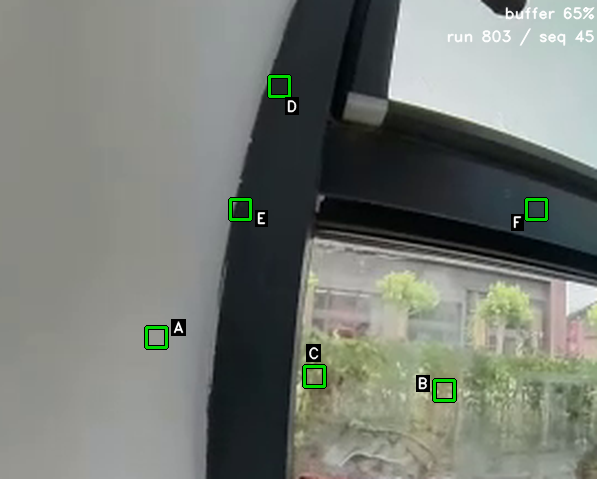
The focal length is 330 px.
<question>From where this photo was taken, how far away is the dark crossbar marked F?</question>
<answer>10.0 inches</answer>
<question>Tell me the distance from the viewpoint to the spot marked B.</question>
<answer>12.2 inches</answer>
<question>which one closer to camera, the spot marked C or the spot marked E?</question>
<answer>The spot marked E</answer>
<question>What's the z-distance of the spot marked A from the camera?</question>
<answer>6.6 inches</answer>
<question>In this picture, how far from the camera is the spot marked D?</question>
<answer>8.9 inches</answer>
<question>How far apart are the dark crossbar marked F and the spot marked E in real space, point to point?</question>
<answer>9.8 inches</answer>
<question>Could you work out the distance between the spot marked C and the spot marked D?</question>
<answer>9.7 inches</answer>
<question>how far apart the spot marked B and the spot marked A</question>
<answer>11.5 inches</answer>
